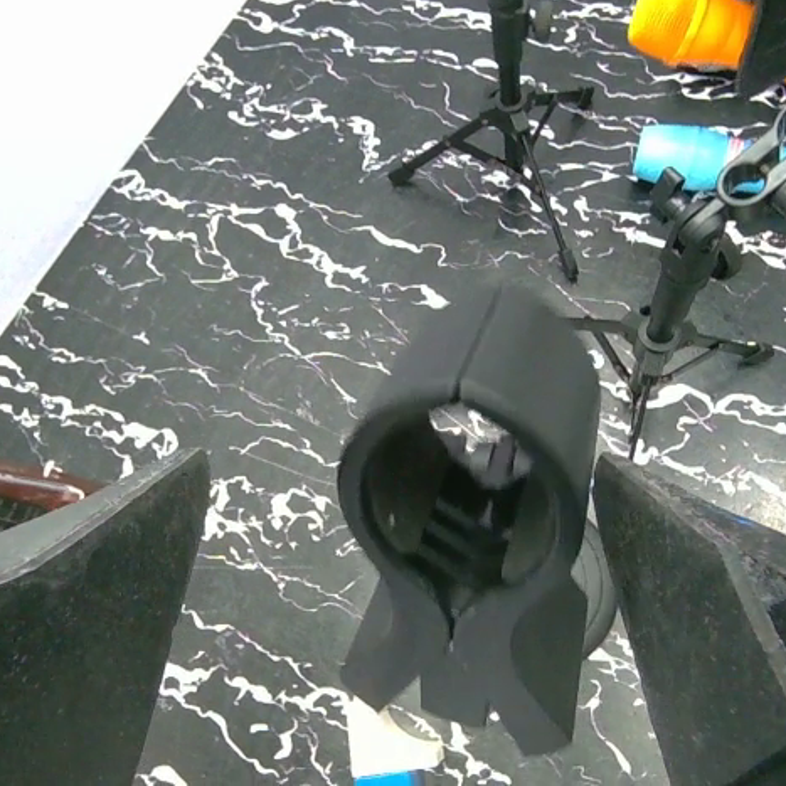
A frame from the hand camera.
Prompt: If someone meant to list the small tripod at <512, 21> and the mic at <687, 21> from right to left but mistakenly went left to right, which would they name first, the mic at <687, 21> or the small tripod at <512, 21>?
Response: the small tripod

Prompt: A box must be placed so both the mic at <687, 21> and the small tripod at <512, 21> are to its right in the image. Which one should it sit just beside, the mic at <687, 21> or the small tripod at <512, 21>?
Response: the small tripod

